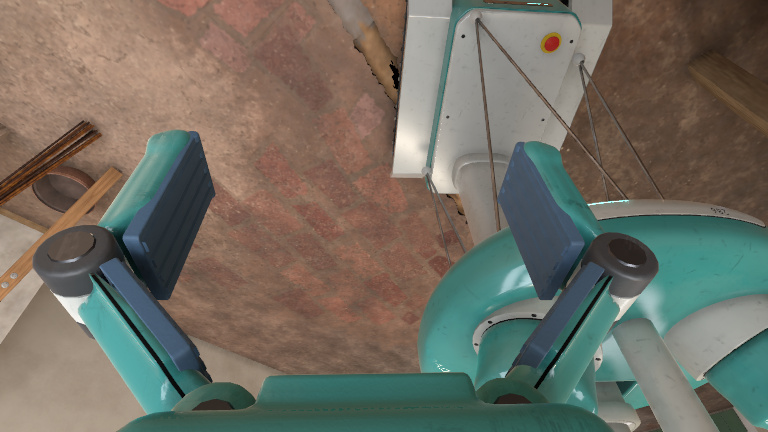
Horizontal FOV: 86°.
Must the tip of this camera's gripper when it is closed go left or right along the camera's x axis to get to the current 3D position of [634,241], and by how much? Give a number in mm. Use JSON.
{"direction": "right", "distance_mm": 68}

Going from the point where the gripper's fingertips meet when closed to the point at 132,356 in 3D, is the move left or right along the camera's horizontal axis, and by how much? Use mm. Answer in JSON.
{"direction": "left", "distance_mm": 40}

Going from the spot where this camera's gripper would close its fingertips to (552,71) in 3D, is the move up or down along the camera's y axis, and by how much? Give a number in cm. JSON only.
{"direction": "up", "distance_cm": 33.6}

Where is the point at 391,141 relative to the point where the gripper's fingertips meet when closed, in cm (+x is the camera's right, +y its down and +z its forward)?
(3.3, -23.3, 124.7)

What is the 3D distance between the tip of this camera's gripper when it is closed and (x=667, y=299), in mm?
544

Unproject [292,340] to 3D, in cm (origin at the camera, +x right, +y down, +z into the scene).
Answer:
(-49.1, 66.8, 222.2)

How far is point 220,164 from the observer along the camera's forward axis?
1.410 m

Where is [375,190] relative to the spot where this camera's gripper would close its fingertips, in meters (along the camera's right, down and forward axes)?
(-0.024, -0.078, 1.390)

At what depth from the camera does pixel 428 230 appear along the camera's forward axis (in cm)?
168.8

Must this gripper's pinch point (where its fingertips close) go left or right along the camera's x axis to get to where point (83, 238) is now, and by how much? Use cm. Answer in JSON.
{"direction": "left", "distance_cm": 5.6}

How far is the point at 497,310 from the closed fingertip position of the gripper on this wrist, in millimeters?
424

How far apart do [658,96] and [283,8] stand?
1.172 m

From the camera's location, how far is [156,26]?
1095 millimetres

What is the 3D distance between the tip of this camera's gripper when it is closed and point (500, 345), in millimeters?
410

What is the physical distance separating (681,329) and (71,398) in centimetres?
202.2

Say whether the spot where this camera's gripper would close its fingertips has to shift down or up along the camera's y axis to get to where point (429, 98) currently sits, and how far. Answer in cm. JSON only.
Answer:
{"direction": "up", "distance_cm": 29.8}

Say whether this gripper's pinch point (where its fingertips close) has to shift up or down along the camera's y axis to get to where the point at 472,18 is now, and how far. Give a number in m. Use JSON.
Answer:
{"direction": "up", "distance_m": 0.414}

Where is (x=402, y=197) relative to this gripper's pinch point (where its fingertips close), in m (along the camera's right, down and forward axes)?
(0.077, -0.053, 1.421)

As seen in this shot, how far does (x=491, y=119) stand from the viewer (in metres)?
1.089

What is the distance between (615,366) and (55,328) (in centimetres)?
202.2
